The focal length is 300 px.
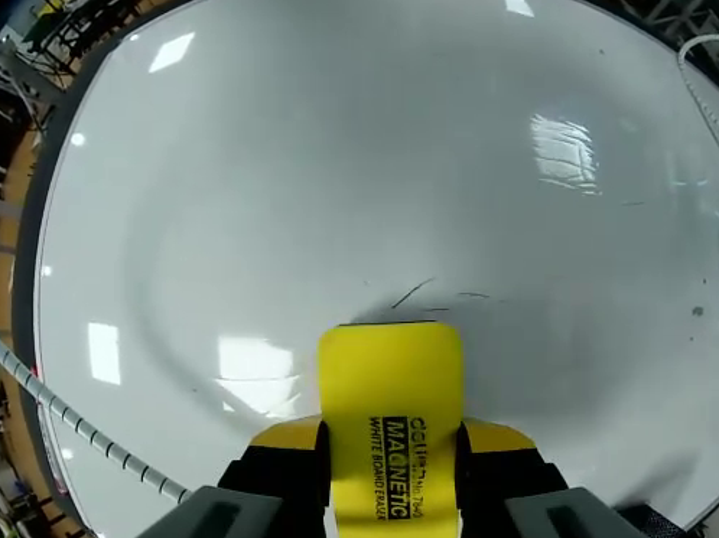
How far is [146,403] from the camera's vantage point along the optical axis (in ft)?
0.454

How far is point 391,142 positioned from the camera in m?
0.145

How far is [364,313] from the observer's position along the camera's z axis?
5.30 inches

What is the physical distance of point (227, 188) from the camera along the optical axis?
150mm

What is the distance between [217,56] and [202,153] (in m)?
0.095

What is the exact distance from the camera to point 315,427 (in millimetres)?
88

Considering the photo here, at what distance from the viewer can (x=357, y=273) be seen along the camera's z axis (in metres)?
0.137

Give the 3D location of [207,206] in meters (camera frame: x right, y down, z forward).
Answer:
(-0.084, -0.035, 0.150)

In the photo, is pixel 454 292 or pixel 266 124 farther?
pixel 266 124

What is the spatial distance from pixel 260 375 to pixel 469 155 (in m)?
0.151

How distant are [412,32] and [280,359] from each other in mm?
215

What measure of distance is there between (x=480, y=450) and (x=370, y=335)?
0.051m

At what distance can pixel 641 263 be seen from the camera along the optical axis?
123 millimetres

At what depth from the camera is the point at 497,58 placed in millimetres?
150

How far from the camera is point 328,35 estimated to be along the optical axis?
0.534 ft

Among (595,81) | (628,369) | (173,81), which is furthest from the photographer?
(173,81)

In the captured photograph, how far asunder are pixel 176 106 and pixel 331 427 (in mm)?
223

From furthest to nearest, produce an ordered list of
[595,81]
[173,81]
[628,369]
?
[173,81]
[595,81]
[628,369]

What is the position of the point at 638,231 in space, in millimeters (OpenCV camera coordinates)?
(168, -27, 126)

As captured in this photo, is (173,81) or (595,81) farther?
(173,81)

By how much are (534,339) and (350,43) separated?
0.207 meters

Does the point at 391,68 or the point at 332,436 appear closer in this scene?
the point at 332,436

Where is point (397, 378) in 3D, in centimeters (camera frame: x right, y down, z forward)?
(1.2, 3.6, 9.4)
